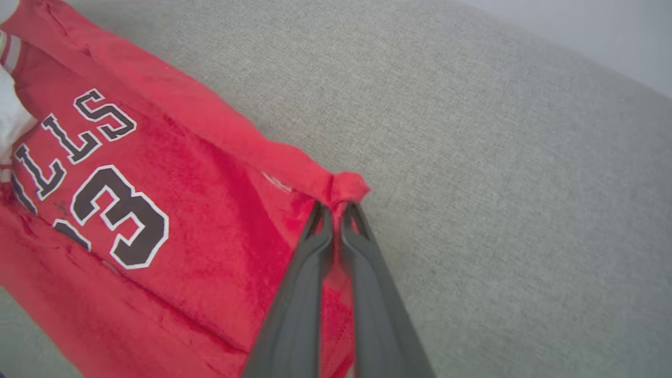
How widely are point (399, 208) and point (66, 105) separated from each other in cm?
28.2

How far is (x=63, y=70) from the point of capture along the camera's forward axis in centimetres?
21.4

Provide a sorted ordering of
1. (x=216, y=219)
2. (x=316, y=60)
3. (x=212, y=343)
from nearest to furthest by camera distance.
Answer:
(x=212, y=343)
(x=216, y=219)
(x=316, y=60)

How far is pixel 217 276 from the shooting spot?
0.158 m

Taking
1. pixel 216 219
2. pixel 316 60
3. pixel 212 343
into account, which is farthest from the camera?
pixel 316 60

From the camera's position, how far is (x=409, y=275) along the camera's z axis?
0.524 feet

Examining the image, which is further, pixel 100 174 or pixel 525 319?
pixel 100 174

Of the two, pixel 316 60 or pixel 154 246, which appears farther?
pixel 316 60

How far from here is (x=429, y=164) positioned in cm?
18.4

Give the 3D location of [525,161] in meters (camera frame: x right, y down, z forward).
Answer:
(0.142, -0.017, 0.188)

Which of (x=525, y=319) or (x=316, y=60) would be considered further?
(x=316, y=60)

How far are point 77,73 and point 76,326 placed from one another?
20.6 cm

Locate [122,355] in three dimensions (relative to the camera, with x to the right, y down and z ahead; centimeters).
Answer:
(-12.4, 10.0, 14.3)

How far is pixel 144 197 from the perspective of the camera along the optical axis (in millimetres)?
177

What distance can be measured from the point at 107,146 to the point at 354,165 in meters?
0.189

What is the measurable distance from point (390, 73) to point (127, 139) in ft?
0.702

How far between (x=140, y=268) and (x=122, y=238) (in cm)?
2.5

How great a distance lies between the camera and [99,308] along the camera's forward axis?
152mm

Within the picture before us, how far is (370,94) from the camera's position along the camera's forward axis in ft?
0.671

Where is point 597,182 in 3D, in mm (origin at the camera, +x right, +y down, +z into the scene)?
(199, -2, 185)

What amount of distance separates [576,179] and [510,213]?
6.5 centimetres

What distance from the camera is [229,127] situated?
0.132m

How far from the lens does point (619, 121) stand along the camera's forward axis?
209mm
